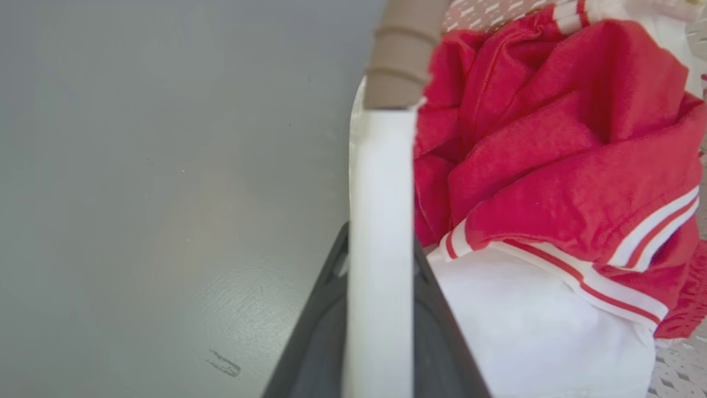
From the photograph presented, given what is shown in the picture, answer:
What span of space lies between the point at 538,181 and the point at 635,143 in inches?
1.47

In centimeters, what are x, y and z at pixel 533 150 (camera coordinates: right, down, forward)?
(7.4, -2.0, 14.5)

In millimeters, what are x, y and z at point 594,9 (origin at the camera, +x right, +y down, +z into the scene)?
(95, -75, 139)

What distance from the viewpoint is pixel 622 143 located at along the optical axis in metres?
0.132

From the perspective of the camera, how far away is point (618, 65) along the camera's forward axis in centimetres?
13.0

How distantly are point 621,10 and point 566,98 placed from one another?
0.043 m

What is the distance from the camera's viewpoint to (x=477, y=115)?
0.161 meters

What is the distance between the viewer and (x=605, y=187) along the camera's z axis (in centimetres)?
14.3

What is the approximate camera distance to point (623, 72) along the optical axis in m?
0.128

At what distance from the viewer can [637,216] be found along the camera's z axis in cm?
14.3

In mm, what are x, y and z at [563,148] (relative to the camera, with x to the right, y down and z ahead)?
(83, -20, 140)

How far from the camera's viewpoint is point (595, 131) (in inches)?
5.40

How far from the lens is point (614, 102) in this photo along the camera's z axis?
130mm

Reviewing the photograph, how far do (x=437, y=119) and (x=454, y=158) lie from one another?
0.023m

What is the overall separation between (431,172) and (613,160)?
79 millimetres

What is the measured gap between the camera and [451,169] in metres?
0.185

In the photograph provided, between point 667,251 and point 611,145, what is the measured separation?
67 mm
